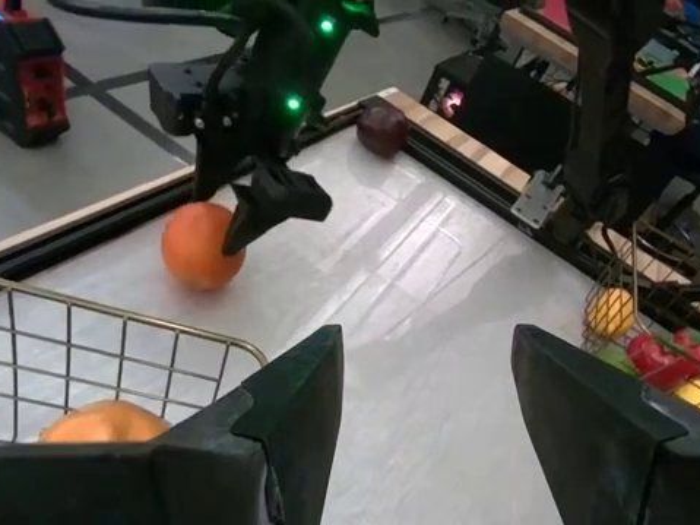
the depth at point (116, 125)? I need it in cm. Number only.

188.4

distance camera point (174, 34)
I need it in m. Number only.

2.534

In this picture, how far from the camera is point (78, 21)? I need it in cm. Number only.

230.7

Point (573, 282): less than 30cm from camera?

no

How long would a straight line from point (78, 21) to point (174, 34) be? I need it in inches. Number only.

16.9

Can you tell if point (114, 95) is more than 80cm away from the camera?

yes

